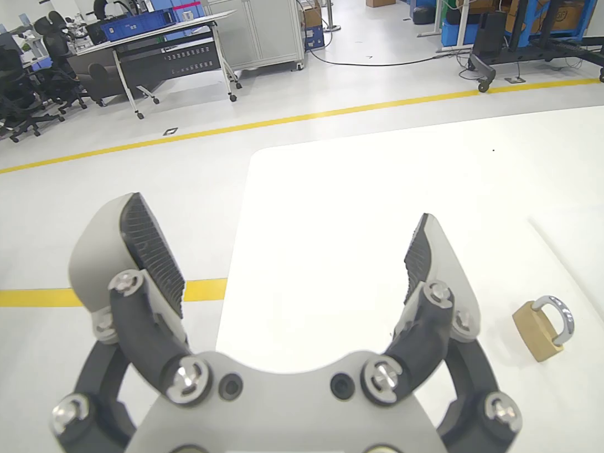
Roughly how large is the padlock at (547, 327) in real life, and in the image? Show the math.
True size ≈ 4.4 cm
Endpoints: (531, 300), (561, 351)
Apparent size = √((561 − 531)² + (351 − 300)²) = 59 px
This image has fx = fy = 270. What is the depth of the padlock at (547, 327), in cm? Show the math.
Distance = focal length × true size ÷ apparent size = 270 × 4.4 ÷ 59 = 20.1 cm
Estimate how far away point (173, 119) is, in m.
2.702
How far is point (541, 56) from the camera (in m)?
1.889
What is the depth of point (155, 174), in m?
2.015
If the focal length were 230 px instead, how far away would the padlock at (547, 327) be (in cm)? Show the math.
Distance = focal length × true size ÷ apparent size = 230 × 4.4 ÷ 59 = 17.2 cm
